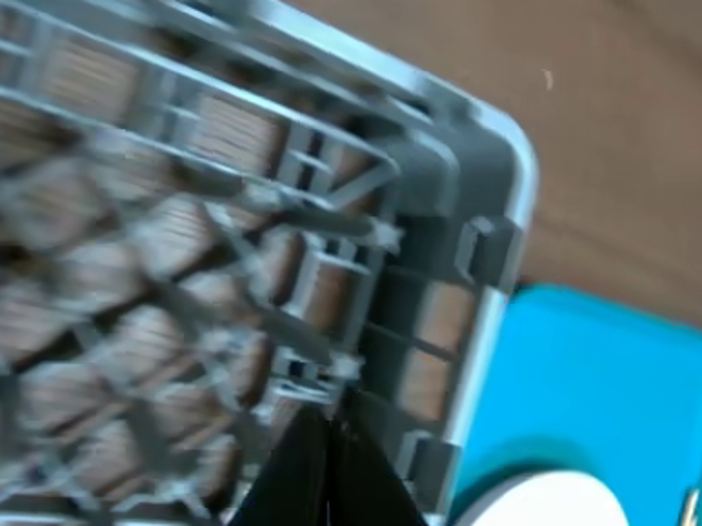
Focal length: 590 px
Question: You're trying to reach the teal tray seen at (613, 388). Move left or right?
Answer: Right

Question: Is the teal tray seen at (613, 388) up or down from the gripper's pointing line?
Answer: Down

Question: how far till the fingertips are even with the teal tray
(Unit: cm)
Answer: Approx. 26.8 cm

